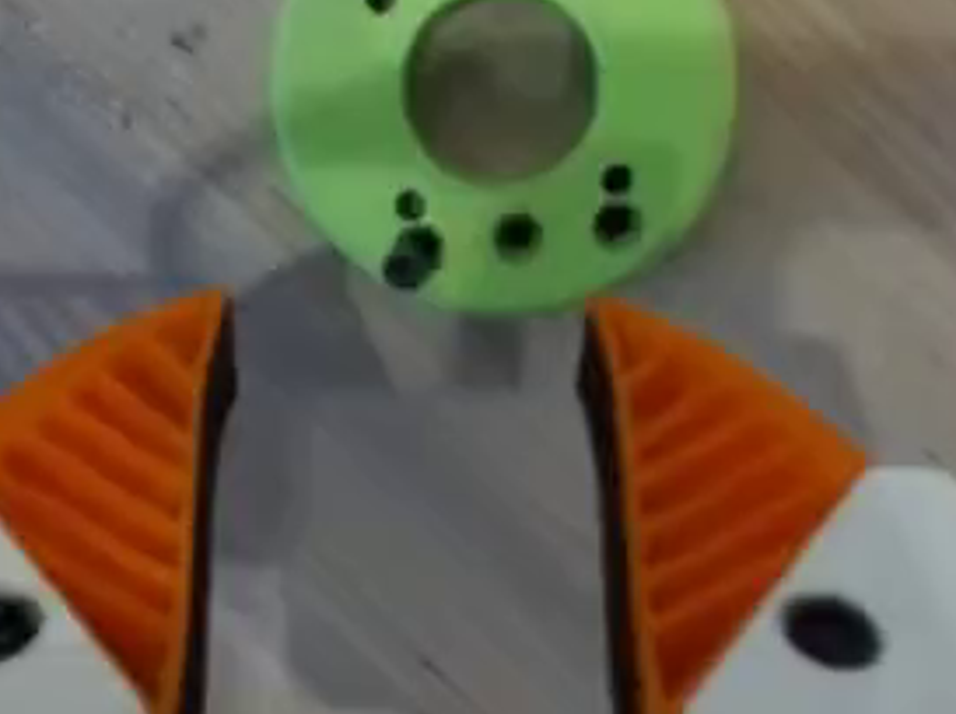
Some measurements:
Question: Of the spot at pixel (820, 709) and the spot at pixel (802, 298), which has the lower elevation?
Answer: The spot at pixel (802, 298) is lower.

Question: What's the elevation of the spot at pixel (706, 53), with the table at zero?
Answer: It's 1.9 cm up.

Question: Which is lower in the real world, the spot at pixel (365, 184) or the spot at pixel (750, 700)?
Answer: It's the spot at pixel (365, 184).

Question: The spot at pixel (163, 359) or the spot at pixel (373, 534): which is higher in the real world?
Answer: It's the spot at pixel (163, 359).

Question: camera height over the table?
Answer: It's 26.4 cm up.

